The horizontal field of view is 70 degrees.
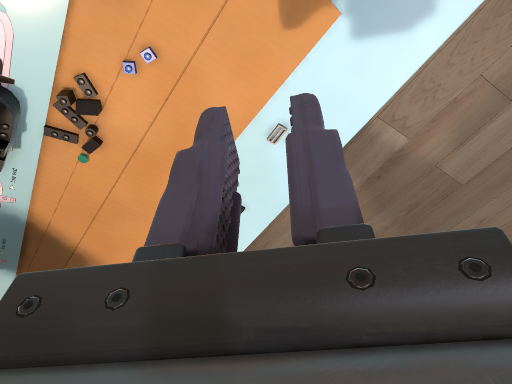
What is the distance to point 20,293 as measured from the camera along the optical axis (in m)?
0.072

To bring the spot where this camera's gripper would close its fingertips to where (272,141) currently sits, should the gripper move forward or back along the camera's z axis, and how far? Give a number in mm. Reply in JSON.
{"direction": "forward", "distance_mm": 123}

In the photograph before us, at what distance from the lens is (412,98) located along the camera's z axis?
3.412 ft

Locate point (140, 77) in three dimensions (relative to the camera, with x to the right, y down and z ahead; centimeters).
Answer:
(-7.8, -7.7, 24.6)

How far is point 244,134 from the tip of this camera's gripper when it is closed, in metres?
0.125

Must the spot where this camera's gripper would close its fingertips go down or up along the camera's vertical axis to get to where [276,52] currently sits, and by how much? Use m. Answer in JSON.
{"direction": "up", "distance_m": 0.064}

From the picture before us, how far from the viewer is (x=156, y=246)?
8.7 centimetres

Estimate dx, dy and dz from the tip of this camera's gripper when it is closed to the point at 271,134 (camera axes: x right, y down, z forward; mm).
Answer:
(9, -17, 119)

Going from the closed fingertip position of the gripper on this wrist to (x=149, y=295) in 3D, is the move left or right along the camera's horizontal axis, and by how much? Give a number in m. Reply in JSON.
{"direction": "left", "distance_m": 0.022}

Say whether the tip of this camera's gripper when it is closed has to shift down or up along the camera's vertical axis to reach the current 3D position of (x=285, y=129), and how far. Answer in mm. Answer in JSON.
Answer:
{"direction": "up", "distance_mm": 20}

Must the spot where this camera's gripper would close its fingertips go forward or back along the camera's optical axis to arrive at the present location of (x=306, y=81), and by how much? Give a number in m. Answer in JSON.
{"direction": "forward", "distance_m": 0.096}

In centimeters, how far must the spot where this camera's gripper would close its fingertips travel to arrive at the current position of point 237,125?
12.0

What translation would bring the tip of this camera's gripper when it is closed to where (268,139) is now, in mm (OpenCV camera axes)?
(6, -14, 122)

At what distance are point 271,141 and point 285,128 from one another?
0.049 feet

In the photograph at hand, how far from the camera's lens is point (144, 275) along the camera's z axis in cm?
7.0

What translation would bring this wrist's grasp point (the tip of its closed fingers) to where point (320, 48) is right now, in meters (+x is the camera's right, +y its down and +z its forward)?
(0.038, -0.066, 0.082)

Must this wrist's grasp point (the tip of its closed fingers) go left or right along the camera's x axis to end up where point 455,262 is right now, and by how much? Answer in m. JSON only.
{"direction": "right", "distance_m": 0.030}

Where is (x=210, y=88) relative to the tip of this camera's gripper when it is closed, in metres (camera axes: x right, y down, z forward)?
(-0.034, -0.046, 0.099)
